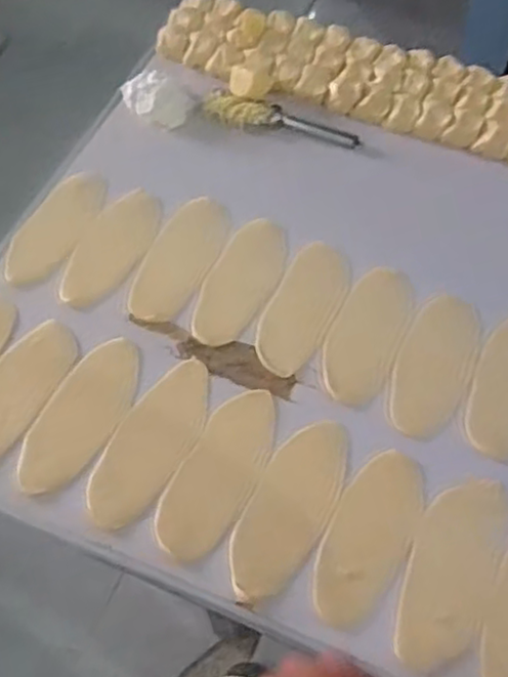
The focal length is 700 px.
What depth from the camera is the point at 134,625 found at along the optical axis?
141.7 centimetres

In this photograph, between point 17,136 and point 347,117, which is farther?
point 17,136

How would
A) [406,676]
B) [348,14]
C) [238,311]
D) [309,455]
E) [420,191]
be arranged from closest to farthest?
[406,676] < [309,455] < [238,311] < [420,191] < [348,14]

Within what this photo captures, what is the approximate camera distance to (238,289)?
0.813 meters

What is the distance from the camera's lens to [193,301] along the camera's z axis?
814 millimetres

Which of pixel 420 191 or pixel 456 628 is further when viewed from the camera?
pixel 420 191

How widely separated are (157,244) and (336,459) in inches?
13.51

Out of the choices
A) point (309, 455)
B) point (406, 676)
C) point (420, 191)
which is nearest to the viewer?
point (406, 676)

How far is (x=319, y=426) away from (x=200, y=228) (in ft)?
0.951

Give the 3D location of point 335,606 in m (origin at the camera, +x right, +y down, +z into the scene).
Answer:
(0.075, 0.246, 0.636)

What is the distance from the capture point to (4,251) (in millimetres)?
860

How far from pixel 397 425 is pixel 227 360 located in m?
0.197

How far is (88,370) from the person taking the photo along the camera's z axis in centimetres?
77.7

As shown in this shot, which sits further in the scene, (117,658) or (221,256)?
(117,658)

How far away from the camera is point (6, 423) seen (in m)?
0.743

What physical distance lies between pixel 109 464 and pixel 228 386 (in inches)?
5.92

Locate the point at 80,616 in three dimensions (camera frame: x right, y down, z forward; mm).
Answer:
(-356, 569, 1423)

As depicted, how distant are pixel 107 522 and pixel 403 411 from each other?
1.062 ft

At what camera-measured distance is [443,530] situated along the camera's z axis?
67.0 centimetres

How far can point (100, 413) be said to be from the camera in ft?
2.441

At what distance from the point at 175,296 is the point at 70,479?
0.794 ft

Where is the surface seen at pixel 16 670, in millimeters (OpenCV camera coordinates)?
(-479, 670, 1397)

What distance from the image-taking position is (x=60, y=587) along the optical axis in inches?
56.74
